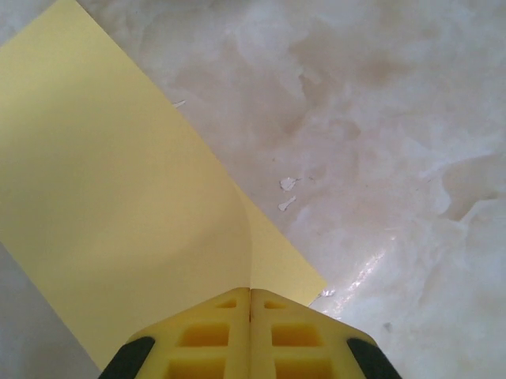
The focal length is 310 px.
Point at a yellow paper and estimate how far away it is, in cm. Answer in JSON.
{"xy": [125, 220], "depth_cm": 14.9}
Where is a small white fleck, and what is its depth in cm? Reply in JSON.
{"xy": [283, 205], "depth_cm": 15.6}
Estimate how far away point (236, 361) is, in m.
0.057
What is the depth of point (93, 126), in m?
0.155
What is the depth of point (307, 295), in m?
0.150
